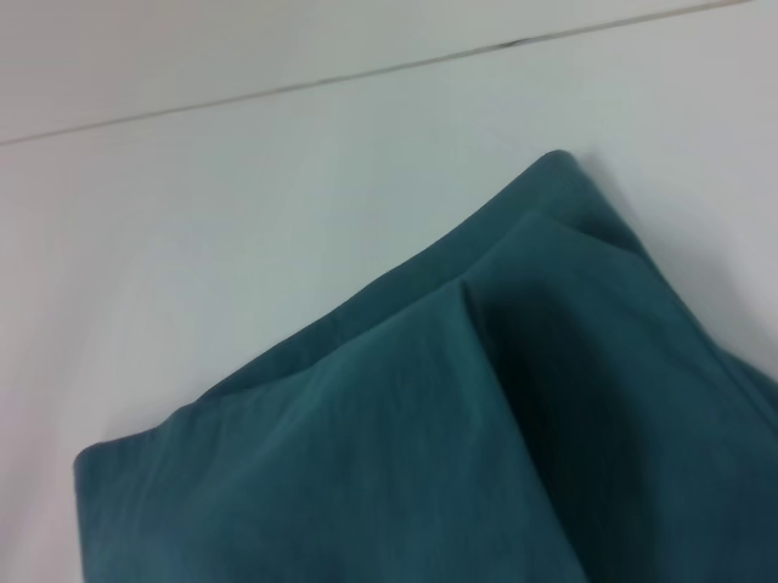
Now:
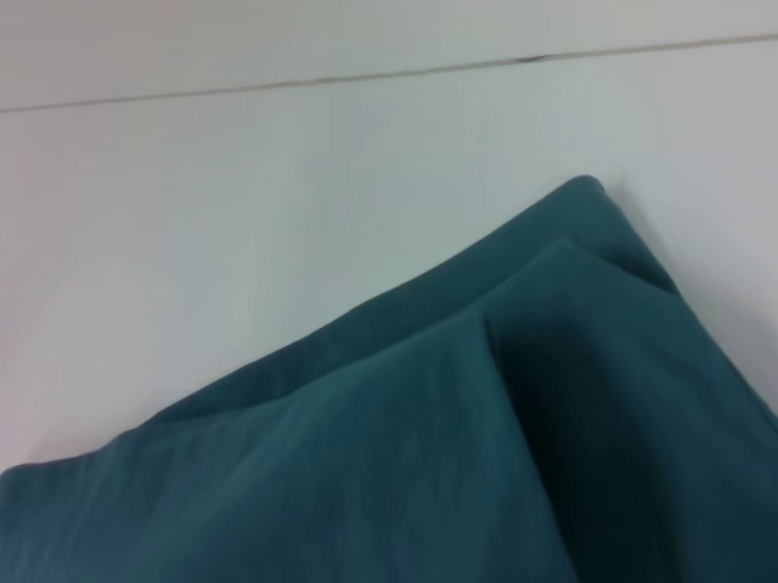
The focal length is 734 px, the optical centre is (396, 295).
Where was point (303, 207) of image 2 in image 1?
[317, 198]
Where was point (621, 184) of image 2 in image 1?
[593, 153]
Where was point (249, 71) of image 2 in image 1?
[262, 77]
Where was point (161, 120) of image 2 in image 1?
[188, 130]
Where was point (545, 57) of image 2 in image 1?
[522, 41]
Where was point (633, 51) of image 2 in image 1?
[601, 29]
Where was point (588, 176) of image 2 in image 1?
[561, 150]
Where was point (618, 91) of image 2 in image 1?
[588, 68]
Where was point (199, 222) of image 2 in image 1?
[229, 220]
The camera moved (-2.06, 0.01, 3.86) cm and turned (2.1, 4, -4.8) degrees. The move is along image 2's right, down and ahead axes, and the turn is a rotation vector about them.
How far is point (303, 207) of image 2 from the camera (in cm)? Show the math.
Match in image 1: (317, 198)
Lens distortion: small
Without the rotation = (317, 198) rotated by (-2.1, -4, 4.8) degrees = (273, 216)
Shift in x = 273 - 303 = -30 px
Pixels from centre = 273 - 396 = -123 px
Depth = (focal length · move right - pixels from centre · move ahead) / shift = (734 · (-2.06) - (-123) · 3.86) / (-30) = (-1512.04 - (-474.78)) / (-30) = -1037.26 / (-30) = 34.6 cm
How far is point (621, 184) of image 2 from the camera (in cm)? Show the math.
Match in image 1: (593, 153)
Lens distortion: small
Without the rotation = (593, 153) rotated by (-2.1, -4, 4.8) degrees = (548, 197)
Shift in x = 548 - 621 = -73 px
Pixels from centre = 548 - 396 = 152 px
Depth = (focal length · move right - pixels from centre · move ahead) / shift = (734 · (-2.06) - 152 · 3.86) / (-73) = (-1512.04 - 586.72) / (-73) = -2098.76 / (-73) = 28.8 cm
